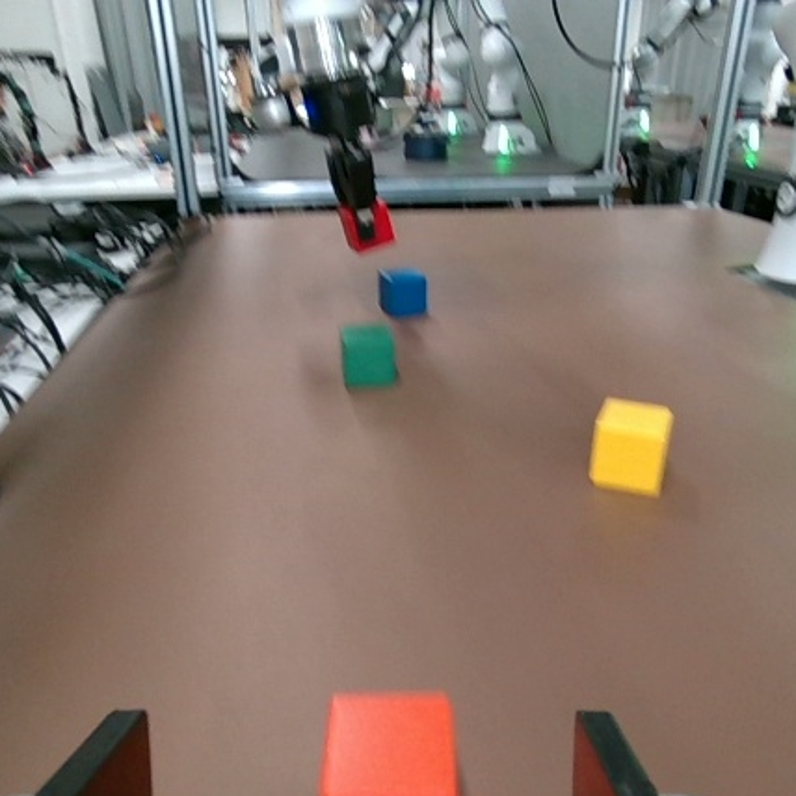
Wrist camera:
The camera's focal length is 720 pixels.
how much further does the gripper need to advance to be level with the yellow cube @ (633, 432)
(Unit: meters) 0.361 m.
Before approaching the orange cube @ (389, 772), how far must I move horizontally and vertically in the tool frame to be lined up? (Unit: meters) Right 0.003 m, down 0.063 m.
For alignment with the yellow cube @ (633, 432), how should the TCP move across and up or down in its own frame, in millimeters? Right 171 mm, up 47 mm.
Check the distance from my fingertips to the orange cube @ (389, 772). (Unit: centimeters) 11.3 cm.
